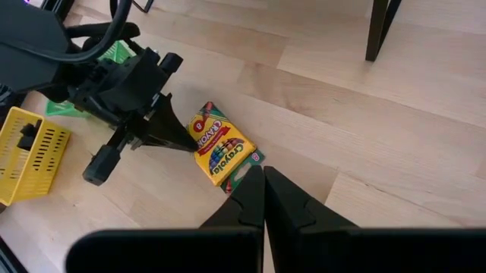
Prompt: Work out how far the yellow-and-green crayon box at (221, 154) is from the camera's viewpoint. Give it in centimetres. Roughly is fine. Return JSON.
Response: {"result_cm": 31}

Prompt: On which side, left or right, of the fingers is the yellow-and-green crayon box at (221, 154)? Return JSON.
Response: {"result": "left"}

